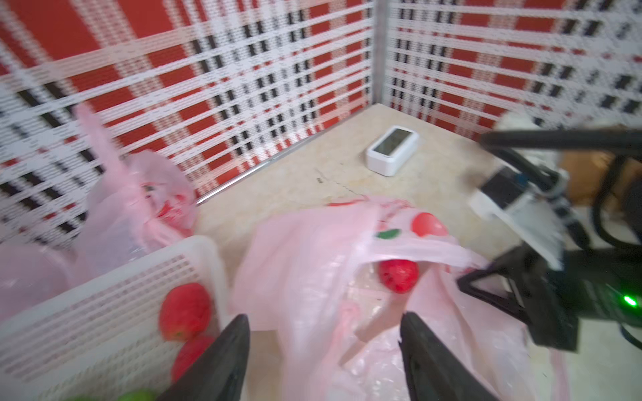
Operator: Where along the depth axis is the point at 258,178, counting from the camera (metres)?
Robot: 0.596 m
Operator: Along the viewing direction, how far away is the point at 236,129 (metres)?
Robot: 0.556 m
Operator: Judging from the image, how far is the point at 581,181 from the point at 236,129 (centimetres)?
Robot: 69.7 cm
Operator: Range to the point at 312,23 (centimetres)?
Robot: 53.6 cm
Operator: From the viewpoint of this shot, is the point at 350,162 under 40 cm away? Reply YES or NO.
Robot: NO
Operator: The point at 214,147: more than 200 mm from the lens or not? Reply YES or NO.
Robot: YES
